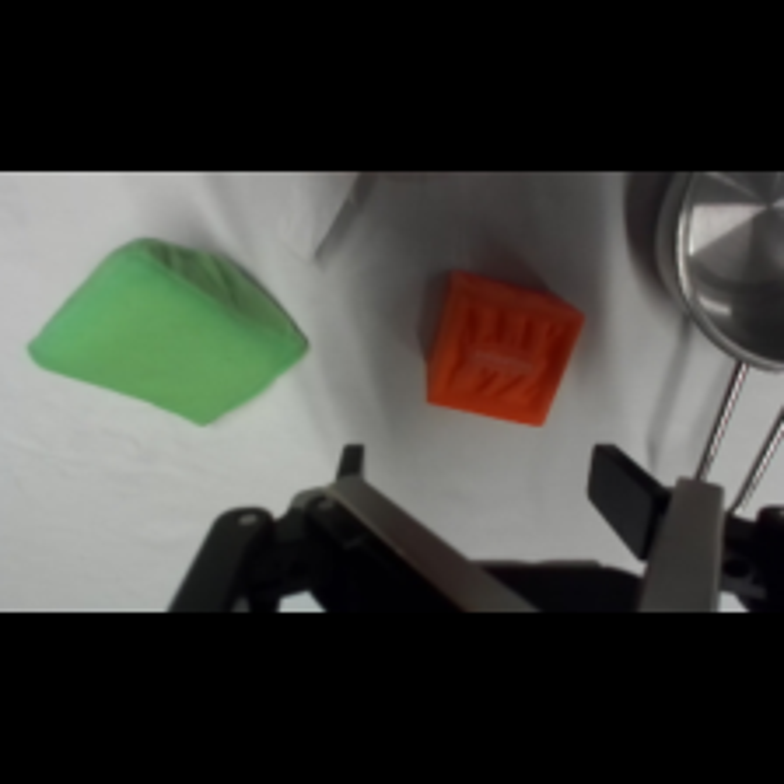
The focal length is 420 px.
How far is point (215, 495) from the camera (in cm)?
28.8
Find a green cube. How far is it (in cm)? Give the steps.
Position in the image: (190, 337)
Edge pixels: (149, 402), (202, 253)
Span in the image = sqrt((202 - 149)^2 + (402 - 253)^2) = 158 px
Actual span: about 8.2 cm
Depth = focal length * actual span / span in the image = 420 * 8.2 / 158 = 21.8 cm
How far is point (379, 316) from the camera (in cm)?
23.3
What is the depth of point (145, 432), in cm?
27.2
